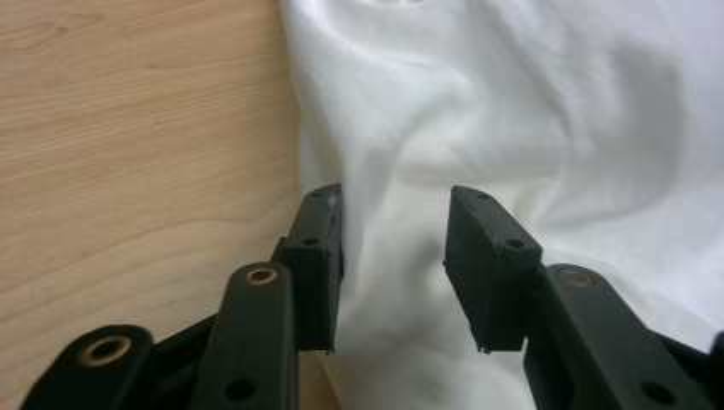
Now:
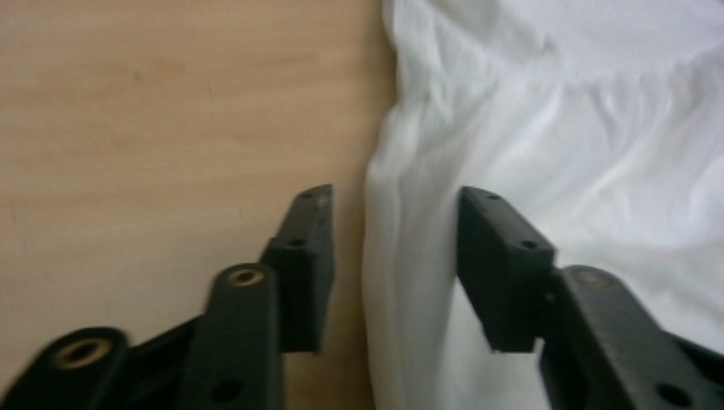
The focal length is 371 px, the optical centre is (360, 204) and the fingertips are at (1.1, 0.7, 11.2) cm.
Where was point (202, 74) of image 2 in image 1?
[119, 22]
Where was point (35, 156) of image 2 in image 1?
out of view
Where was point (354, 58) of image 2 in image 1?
out of view
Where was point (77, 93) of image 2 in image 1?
[10, 51]
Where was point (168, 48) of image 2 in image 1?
[87, 6]
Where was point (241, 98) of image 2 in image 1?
[155, 36]
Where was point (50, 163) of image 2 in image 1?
out of view
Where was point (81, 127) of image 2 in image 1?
[15, 76]
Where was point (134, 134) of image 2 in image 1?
[62, 76]
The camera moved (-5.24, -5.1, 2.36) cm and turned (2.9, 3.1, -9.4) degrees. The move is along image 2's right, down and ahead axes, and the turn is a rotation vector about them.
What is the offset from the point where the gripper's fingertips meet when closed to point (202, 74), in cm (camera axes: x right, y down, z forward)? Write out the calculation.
Match in image 1: (119, 22)
Lens distortion: small
Corrected for the turn = (119, 22) rotated by (-2.9, -3.1, 9.4) degrees = (129, 0)
Parallax in y = 0 − 74 = -74 px
Pixels from centre = 0 − 204 = -204 px
Depth = (focal length × move down − pixels from centre × move ahead) ÷ parallax = (371 × (-5.1) − (-204) × 2.36) ÷ (-74) = (-1892.1 − (-481.44)) ÷ (-74) = -1410.66 ÷ (-74) = 19.1 cm
Right of the camera = (x − centre x) × depth ÷ focal length = (202 − 360) × 19.1 ÷ 371 = -8.1 cm
Down from the camera = (y − centre y) × depth ÷ focal length = (74 − 204) × 19.1 ÷ 371 = -6.7 cm
Offset = (right, down, depth) − fingertips = (-8.1, -6.7, 19.1) − (1.1, 0.7, 11.2) = (-9.2, -7.4, 7.9) cm
Between the fingers? no
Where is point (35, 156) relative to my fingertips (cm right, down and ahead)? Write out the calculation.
Match in image 1: out of view, so can't triangulate
Estimated depth ≈ 14.8 cm
Right of the camera = (x − centre x) × depth ÷ focal length = (35 − 360) × 14.8 ÷ 371 = -13.0 cm
Down from the camera = (y − centre y) × depth ÷ focal length = (156 − 204) × 14.8 ÷ 371 = -1.9 cm
Offset = (right, down, depth) − fingertips = (-13.0, -1.9, 14.8) − (1.1, 0.7, 11.2) = (-14.1, -2.6, 3.6) cm
Between the fingers? no
